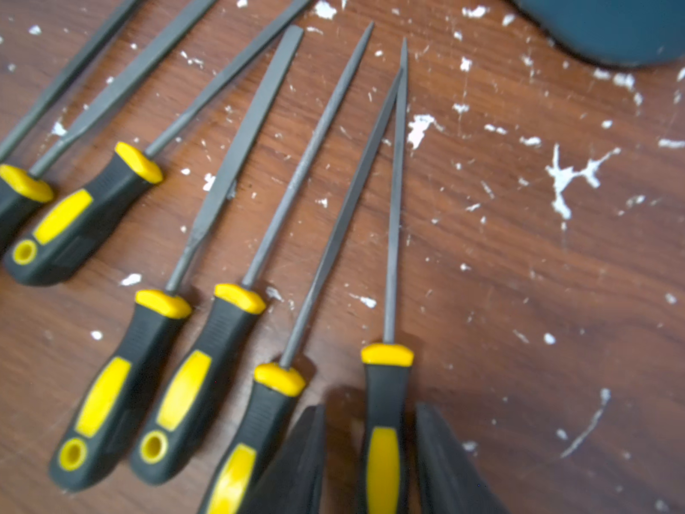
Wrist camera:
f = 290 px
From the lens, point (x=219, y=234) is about 0.120 m away.
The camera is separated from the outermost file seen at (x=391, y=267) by 0.107 m.
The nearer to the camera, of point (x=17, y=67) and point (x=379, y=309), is point (x=379, y=309).
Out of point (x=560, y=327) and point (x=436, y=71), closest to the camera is point (x=560, y=327).
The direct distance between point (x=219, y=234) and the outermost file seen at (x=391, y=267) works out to 0.071 m.
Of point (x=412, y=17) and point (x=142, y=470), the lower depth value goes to point (x=142, y=470).
